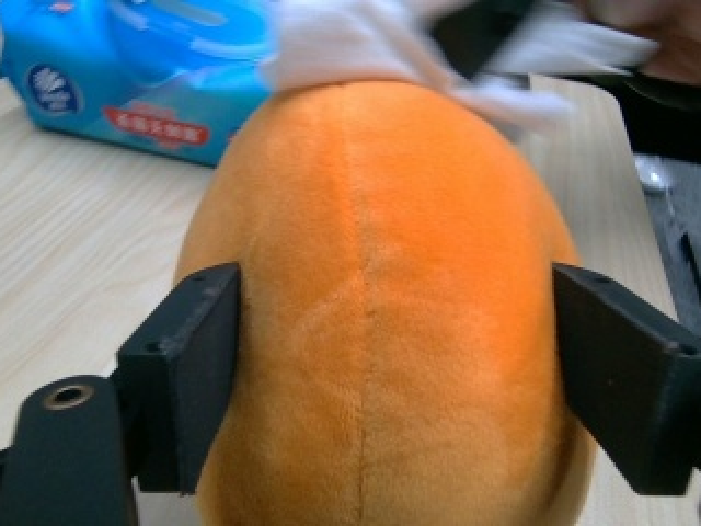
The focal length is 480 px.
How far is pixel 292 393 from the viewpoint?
7.3cm

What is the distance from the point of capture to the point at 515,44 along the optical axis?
13.0 cm

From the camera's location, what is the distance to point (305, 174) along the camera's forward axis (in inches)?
3.33

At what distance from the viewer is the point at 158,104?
0.246m

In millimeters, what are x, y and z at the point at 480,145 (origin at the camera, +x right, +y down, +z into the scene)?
(26, -23, 94)

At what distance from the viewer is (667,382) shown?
6.2cm

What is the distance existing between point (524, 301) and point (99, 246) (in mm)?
207

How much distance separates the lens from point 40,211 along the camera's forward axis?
0.781 ft

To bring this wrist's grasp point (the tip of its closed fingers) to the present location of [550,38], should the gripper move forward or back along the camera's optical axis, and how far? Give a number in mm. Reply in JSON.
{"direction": "forward", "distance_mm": 19}

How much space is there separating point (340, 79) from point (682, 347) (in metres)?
0.075

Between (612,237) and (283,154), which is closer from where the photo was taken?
(283,154)

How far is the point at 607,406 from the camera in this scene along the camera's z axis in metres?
0.073

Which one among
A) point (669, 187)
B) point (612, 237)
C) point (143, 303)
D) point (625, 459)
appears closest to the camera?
point (625, 459)

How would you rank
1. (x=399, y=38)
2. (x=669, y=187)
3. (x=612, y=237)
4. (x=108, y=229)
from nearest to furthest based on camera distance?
(x=399, y=38)
(x=108, y=229)
(x=612, y=237)
(x=669, y=187)

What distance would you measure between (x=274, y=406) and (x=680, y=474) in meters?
0.059

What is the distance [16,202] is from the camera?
24.1 cm

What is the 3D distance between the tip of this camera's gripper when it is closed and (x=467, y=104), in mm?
56

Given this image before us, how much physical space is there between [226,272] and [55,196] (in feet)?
0.696

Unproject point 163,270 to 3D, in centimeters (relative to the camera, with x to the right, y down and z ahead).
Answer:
(-8.6, 0.3, 21.7)

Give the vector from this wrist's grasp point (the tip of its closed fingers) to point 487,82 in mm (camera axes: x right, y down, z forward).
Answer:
(28, -57, 16)

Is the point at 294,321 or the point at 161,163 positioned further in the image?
the point at 161,163

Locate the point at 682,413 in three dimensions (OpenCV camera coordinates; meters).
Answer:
(0.044, 0.020, 0.063)

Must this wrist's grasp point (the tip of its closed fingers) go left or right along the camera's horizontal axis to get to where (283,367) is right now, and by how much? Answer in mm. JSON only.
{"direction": "left", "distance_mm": 20}

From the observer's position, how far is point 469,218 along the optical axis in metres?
0.082

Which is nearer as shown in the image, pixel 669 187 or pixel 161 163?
pixel 161 163

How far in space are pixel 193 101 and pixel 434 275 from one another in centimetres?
20.6

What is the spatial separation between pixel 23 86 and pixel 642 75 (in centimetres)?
32.2
